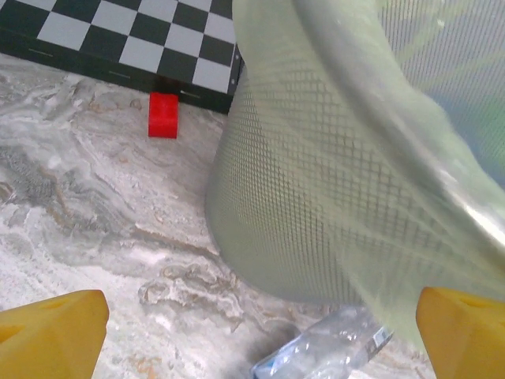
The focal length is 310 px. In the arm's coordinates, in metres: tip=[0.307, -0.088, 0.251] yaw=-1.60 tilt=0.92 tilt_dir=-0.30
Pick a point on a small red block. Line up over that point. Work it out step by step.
Small red block: at (163, 104)
Where the gripper would land: (179, 322)
Gap right in the image ~ -0.045 m
Gap up in the image ~ 0.228 m
Image right, in the arm's axes = (cos(yaw), sin(yaw)) = (cos(-1.60), sin(-1.60)) = (-0.029, -1.000)
Image up, in the arm's axes = (-sin(yaw), cos(yaw)) = (1.000, -0.029)
Move = gap right * image right + gap up * image up = -0.045 * (-0.029, -1.000) + 0.228 * (1.000, -0.029) = (0.229, 0.038) m
Target = tip + move = (0.307, -0.088) + (0.229, 0.038) = (0.536, -0.050) m
Length of the move = sqrt(0.229**2 + 0.038**2) = 0.232 m
Lined up already (within 0.02 m)? 0.232 >= 0.02, so no
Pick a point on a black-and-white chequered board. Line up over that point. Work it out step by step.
Black-and-white chequered board: at (179, 39)
Where the gripper would land: (179, 322)
Gap right in the image ~ -0.038 m
Gap up in the image ~ 0.307 m
Image right, in the arm's axes = (cos(yaw), sin(yaw)) = (cos(-1.60), sin(-1.60)) = (-0.029, -1.000)
Image up, in the arm's axes = (-sin(yaw), cos(yaw)) = (1.000, -0.029)
Move = gap right * image right + gap up * image up = -0.038 * (-0.029, -1.000) + 0.307 * (1.000, -0.029) = (0.308, 0.029) m
Target = tip + move = (0.307, -0.088) + (0.308, 0.029) = (0.615, -0.059) m
Length of the move = sqrt(0.308**2 + 0.029**2) = 0.309 m
Lined up already (within 0.02 m)? 0.309 >= 0.02, so no
